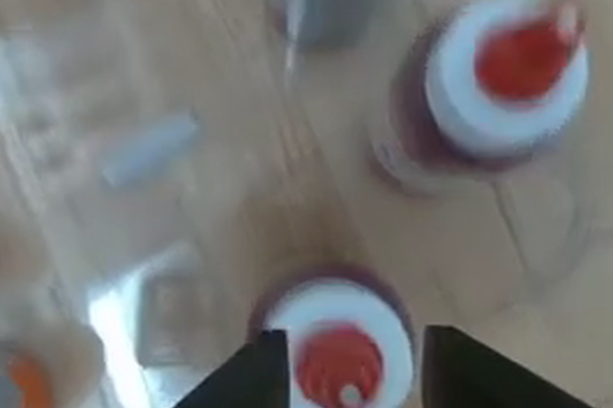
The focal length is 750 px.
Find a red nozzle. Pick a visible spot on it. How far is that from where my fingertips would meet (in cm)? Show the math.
Where the fingertips would meet: at (364, 362), depth: about 11.0 cm
Red nozzle: at (528, 51), depth: about 12.8 cm
Forward = object depth - fingertip depth = 12.8 - 11.0 = 1.8 cm
Right of the fingertips: about 3.0 cm
Down from the fingertips: about -5.0 cm
Total distance = sqrt(forward^2 + right^2 + down^2) = sqrt(1.8^2 + 3.0^2 + (-5.0)^2) = 6.1 cm
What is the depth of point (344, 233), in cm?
23.3
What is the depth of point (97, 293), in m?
0.232
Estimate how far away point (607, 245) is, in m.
0.234
